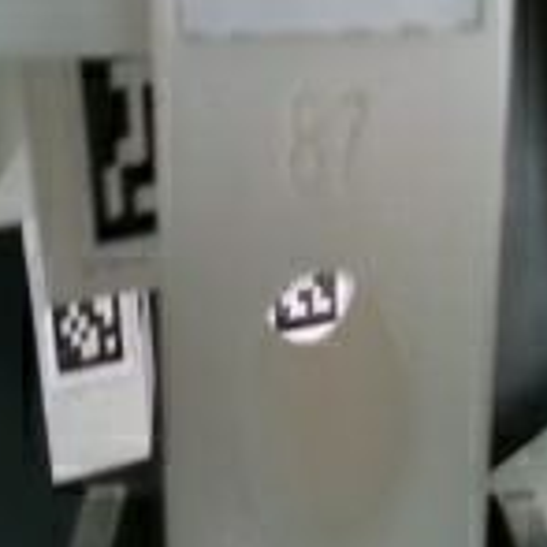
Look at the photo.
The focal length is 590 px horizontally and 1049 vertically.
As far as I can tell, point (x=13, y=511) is 23 cm from the camera.
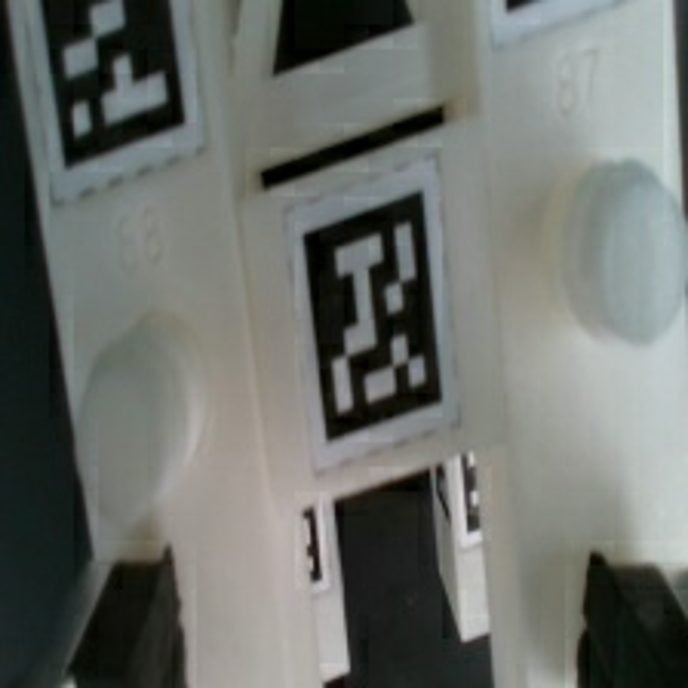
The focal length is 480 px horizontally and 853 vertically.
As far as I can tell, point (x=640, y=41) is 8 cm from the camera.
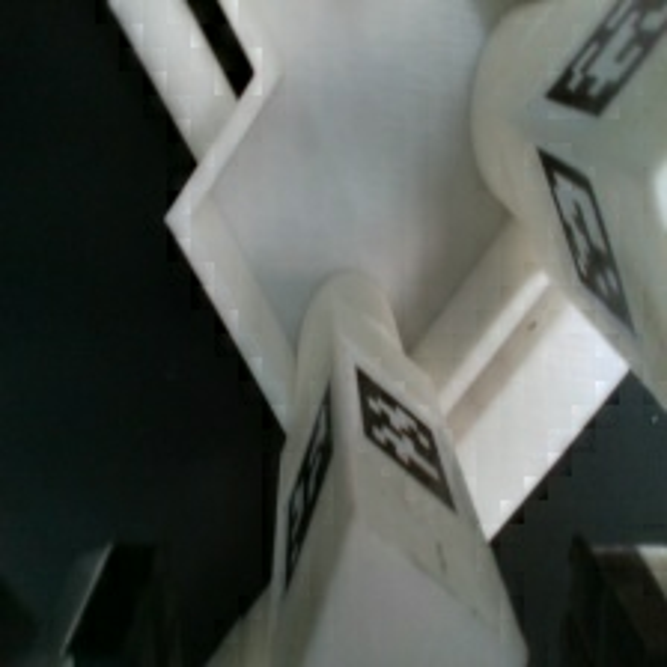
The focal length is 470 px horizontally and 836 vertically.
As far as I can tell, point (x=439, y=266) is 15 cm from the camera.
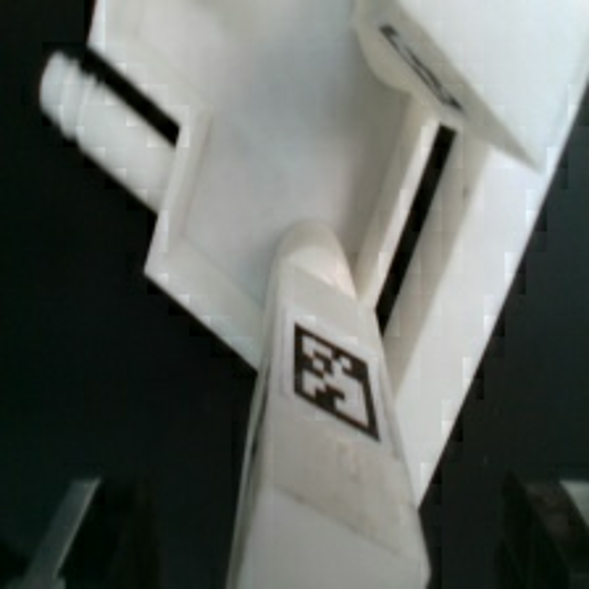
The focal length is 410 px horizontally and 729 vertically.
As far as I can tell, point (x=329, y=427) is 9 cm from the camera.
